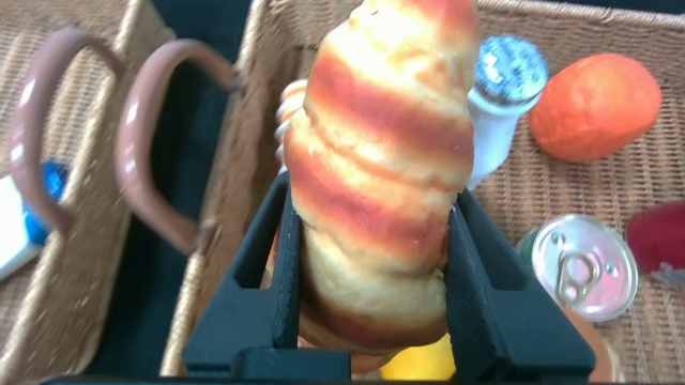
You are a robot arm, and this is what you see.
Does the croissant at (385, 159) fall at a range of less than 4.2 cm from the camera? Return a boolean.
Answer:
false
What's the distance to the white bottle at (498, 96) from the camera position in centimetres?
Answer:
13.1
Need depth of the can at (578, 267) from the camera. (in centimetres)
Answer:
21.9
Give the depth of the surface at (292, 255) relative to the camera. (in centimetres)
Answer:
8.8
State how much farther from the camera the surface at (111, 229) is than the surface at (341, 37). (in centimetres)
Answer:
15.6
